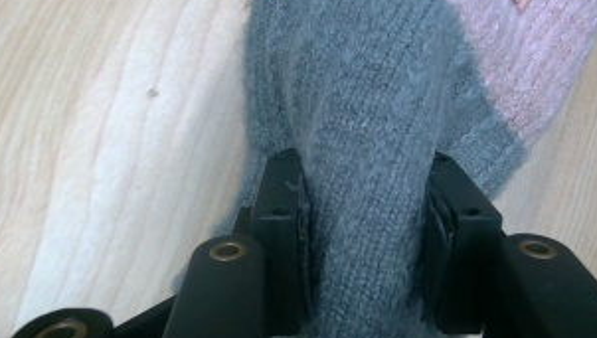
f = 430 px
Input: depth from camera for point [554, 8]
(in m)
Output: Estimated at 0.092 m.
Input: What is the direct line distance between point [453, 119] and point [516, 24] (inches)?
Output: Best guess: 0.9 in.
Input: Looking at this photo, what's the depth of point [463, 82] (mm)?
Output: Close to 93 mm.
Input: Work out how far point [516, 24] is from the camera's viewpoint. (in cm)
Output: The depth is 9.1 cm.
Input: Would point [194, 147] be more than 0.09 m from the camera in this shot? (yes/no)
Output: Yes.
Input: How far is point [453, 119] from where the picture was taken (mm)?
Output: Somewhere near 100 mm.
